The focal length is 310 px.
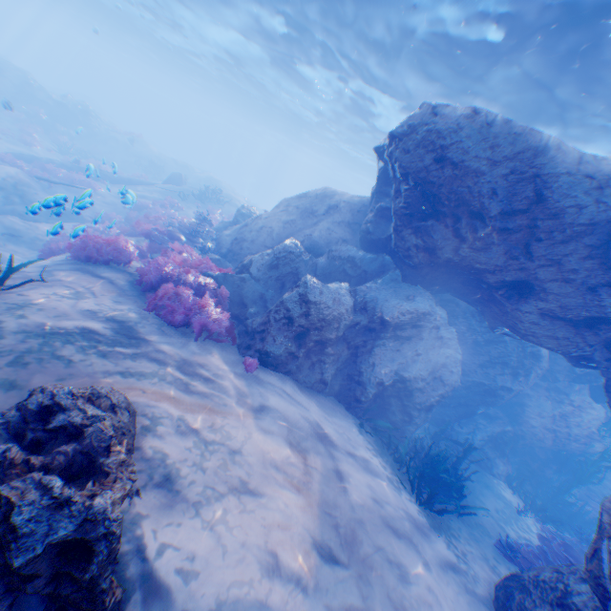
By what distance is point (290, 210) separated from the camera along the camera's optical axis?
11.8 metres

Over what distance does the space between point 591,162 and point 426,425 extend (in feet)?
29.2

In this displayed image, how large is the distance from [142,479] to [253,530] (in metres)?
1.37

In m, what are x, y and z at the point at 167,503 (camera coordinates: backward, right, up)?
(-3.27, -1.48, -2.12)

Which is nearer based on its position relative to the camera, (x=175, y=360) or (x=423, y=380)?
(x=175, y=360)

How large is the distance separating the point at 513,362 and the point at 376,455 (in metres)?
6.05

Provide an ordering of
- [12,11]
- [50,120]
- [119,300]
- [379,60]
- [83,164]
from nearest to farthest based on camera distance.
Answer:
[119,300], [379,60], [83,164], [50,120], [12,11]

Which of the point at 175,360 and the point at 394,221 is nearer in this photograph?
the point at 175,360

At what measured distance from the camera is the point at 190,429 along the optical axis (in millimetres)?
4172

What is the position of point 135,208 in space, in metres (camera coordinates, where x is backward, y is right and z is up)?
(-18.28, -10.20, 5.80)

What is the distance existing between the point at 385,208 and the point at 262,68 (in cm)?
2268

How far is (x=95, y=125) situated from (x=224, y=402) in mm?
37692

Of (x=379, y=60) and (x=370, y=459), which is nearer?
(x=370, y=459)

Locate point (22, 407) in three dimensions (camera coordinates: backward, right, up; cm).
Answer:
(-280, -259, -93)

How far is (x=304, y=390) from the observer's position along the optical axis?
745 cm

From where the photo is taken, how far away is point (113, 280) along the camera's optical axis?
7172 millimetres

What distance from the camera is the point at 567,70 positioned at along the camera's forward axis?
9883 mm

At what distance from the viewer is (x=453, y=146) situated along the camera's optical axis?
6.28m

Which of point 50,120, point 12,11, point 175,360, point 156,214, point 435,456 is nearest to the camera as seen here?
point 175,360

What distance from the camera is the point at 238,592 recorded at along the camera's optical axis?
2982 millimetres

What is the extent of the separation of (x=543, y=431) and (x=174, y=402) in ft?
44.7

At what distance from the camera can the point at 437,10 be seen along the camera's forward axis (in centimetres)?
1012

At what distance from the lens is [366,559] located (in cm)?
395
